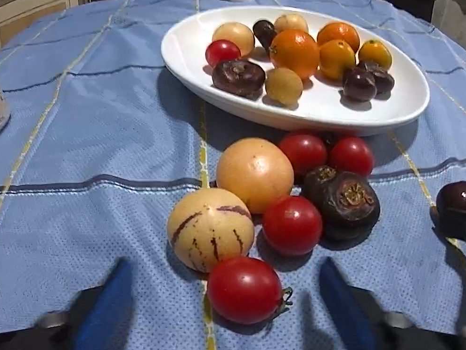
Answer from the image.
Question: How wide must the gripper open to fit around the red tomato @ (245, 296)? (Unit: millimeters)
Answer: 30

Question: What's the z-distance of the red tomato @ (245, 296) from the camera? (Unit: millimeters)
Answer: 109

